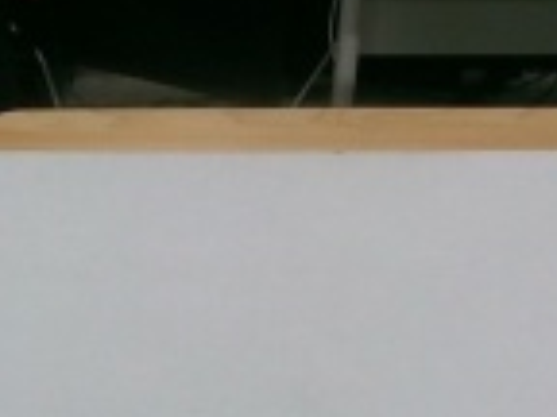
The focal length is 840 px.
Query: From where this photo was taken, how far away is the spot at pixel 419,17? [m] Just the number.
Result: 1.808
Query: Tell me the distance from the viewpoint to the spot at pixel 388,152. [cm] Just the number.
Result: 45.2
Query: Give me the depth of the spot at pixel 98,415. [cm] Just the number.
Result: 26.2
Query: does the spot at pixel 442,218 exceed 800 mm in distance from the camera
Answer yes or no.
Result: No
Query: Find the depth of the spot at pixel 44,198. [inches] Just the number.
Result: 15.3
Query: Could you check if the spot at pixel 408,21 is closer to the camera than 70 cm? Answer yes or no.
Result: No
